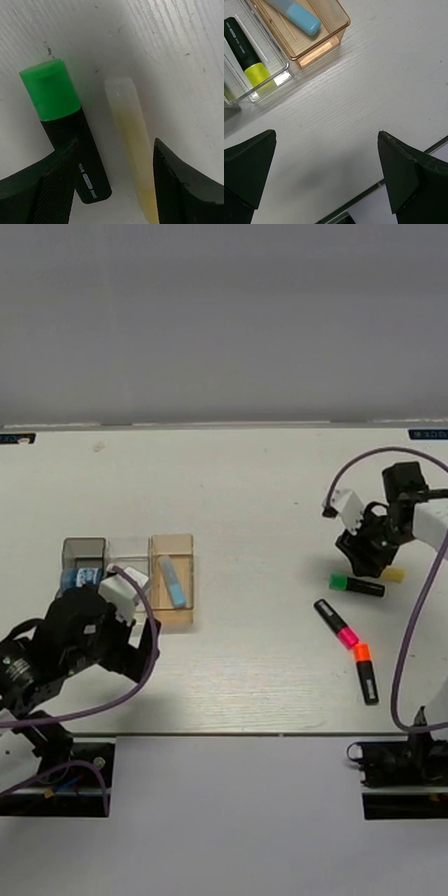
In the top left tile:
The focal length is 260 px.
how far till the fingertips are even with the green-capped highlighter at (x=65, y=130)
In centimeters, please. 1.3 cm
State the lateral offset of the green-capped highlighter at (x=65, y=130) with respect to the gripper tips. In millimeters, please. left: 32 mm
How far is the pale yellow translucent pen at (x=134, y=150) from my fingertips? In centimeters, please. 3.0 cm
